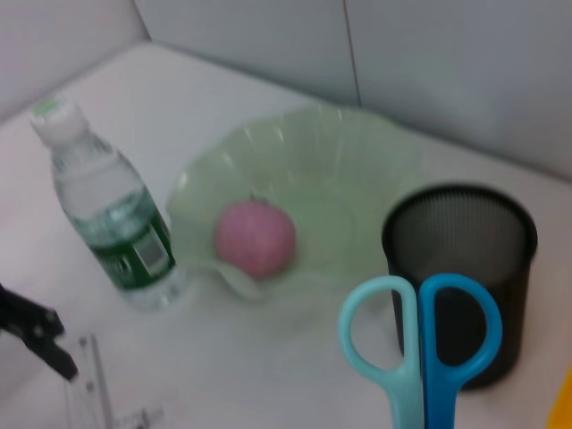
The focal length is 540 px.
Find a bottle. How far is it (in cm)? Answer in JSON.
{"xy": [108, 205], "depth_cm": 38.4}
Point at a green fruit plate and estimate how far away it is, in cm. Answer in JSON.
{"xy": [334, 165], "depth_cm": 50.8}
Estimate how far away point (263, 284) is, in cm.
44.2
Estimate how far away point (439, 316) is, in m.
0.300
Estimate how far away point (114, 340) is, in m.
0.439
